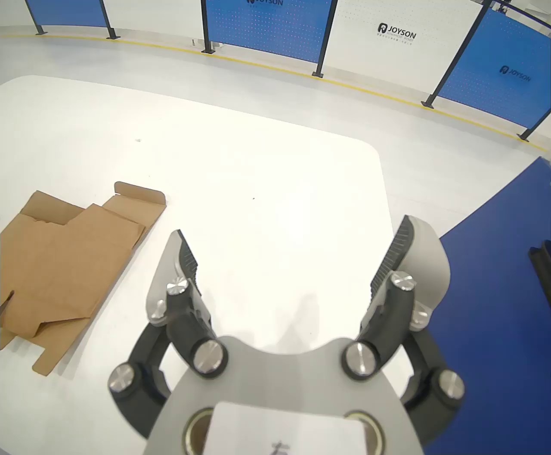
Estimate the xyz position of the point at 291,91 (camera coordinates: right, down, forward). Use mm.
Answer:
(84, -1415, 2318)

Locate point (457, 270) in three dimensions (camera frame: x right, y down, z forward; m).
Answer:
(0.300, 0.094, 0.351)

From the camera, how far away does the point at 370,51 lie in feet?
7.70

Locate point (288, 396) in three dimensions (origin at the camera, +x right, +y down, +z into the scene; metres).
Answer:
(0.001, 0.045, 0.049)

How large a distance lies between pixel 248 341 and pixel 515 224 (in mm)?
392

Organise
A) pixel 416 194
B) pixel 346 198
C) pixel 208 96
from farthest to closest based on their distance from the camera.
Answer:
1. pixel 208 96
2. pixel 416 194
3. pixel 346 198

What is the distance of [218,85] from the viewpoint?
219.1 cm

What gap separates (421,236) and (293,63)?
10.691ft

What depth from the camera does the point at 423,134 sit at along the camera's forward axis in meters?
2.18

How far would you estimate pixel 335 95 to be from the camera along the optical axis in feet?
7.93

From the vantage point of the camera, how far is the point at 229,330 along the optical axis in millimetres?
213

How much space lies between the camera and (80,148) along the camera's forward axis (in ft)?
1.11

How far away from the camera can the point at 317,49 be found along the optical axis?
8.088 ft

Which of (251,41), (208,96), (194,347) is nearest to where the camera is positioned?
(194,347)

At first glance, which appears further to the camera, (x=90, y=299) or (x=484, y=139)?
(x=484, y=139)

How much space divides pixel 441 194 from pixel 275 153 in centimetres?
175.7

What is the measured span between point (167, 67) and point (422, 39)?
288.4 cm

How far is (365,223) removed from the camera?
33.5 centimetres

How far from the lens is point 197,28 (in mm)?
2513

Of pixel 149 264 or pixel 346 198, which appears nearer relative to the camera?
pixel 149 264

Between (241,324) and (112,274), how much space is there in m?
0.16

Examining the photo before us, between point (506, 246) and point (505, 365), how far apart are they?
15.9 centimetres

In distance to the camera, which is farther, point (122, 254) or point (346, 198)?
point (346, 198)
